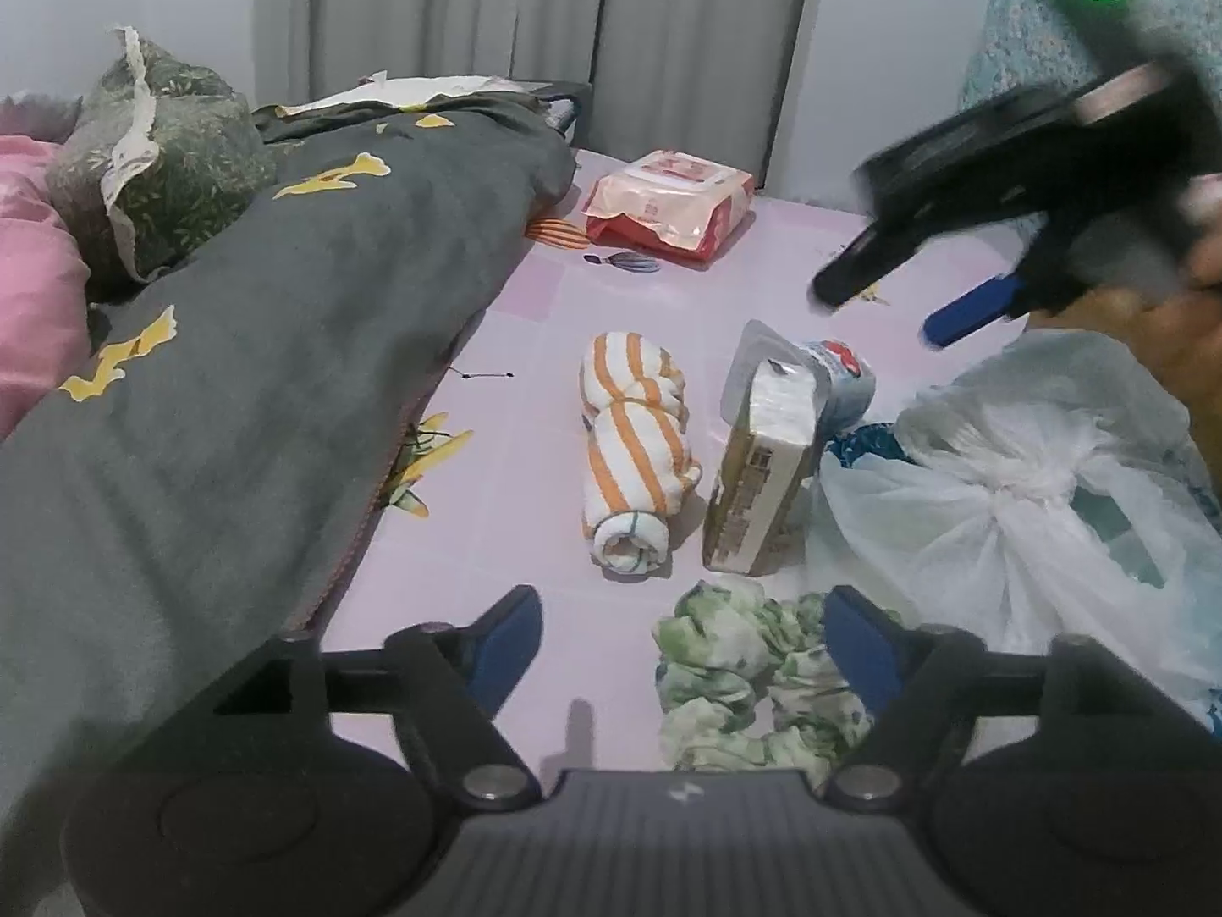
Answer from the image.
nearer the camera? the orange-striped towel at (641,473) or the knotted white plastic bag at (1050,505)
knotted white plastic bag
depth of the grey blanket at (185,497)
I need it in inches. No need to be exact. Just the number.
7
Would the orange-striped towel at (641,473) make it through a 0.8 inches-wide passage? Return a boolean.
False
